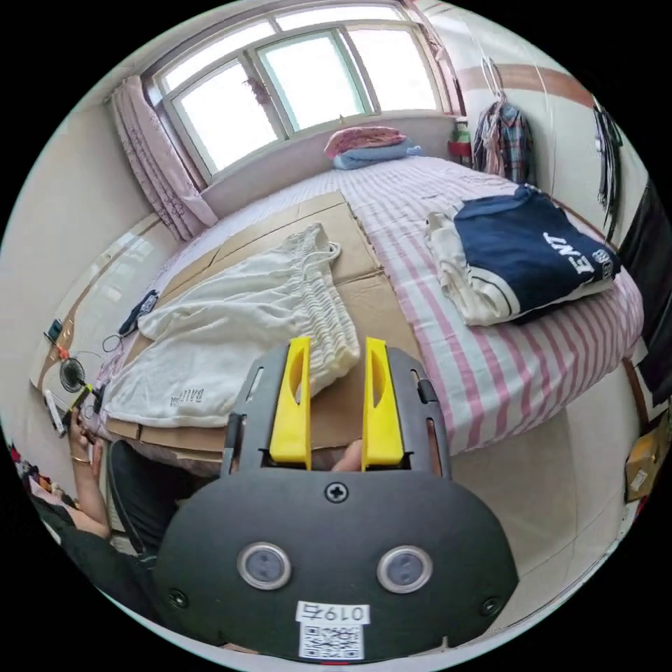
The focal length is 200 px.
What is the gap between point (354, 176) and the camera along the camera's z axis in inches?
52.18

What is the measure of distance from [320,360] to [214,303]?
43.7 centimetres

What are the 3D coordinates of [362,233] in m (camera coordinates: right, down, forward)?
(0.092, -0.350, 0.581)

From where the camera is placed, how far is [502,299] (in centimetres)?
25.7

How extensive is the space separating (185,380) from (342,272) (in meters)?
0.525

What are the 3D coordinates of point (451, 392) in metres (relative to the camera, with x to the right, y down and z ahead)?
(0.183, 0.079, 0.274)

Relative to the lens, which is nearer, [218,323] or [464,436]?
[464,436]

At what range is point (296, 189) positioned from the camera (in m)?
1.675

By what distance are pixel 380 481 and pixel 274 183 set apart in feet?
10.034

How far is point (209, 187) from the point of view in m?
1.922

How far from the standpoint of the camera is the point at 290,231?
849mm

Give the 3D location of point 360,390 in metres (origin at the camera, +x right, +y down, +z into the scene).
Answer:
(0.042, 0.079, 0.316)

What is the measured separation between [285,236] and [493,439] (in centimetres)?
101.5

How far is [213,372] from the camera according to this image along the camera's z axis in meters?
0.427

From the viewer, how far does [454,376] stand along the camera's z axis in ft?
0.931

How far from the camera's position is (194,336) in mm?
552

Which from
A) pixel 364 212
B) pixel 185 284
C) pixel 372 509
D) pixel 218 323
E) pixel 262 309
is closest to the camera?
pixel 372 509

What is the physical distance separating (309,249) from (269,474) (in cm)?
54.6

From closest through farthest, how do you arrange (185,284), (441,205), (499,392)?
(499,392) < (441,205) < (185,284)

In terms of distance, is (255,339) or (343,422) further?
(255,339)

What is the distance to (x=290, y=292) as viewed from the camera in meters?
0.444

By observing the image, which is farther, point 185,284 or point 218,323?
point 185,284

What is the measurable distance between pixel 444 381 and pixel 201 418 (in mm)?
478
